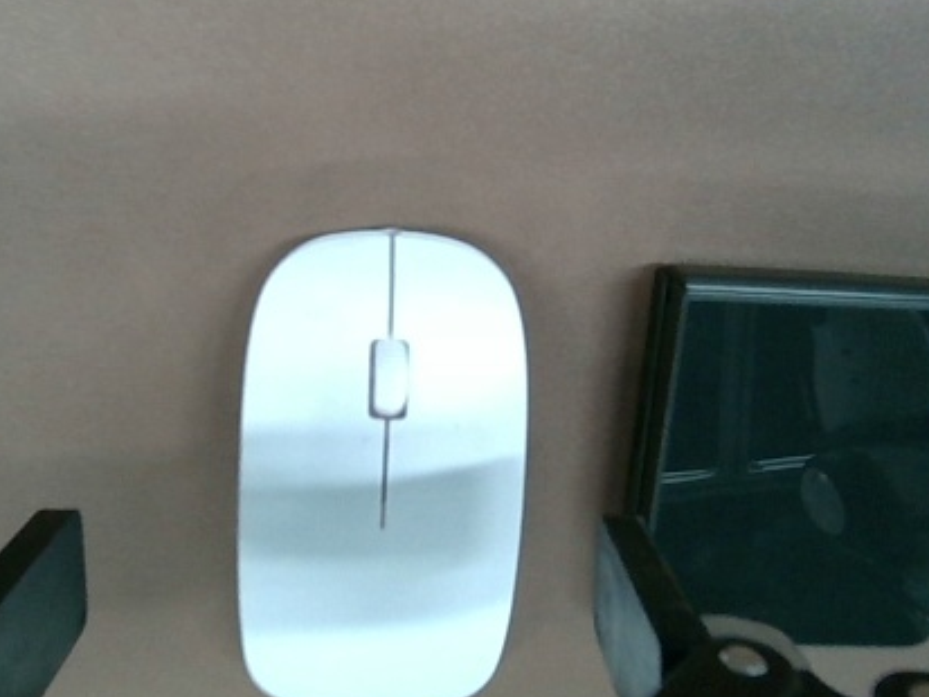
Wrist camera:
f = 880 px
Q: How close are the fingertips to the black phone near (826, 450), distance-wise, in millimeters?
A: The separation between the fingertips and the black phone near (826, 450) measures 106 millimeters.
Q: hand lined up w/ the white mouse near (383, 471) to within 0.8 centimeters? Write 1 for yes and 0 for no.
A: 0
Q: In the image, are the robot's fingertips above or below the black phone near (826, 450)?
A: The robot's fingertips appear below the black phone near (826, 450) in the image.
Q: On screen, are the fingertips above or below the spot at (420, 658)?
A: In the image, the fingertips are above the spot at (420, 658).
